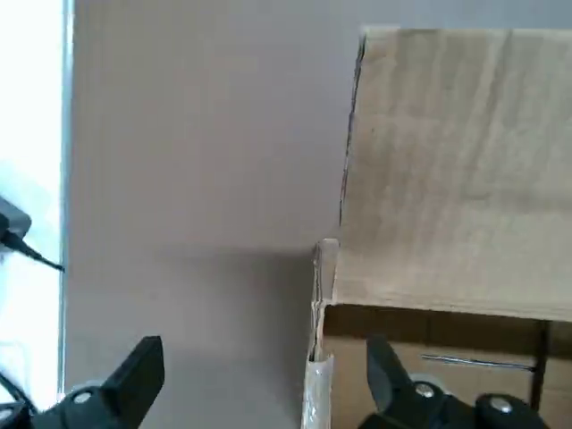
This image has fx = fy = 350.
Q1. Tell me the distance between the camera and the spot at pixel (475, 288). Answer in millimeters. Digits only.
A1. 147

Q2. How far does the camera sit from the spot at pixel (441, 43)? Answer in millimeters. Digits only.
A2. 106

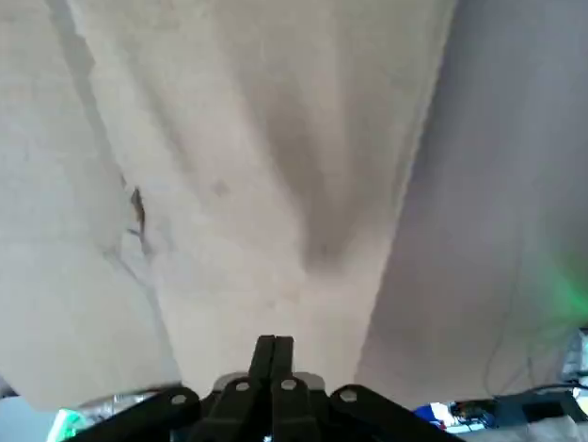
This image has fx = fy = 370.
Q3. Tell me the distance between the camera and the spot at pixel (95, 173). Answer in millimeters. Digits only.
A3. 285

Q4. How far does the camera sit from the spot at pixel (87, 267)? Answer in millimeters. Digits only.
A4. 337

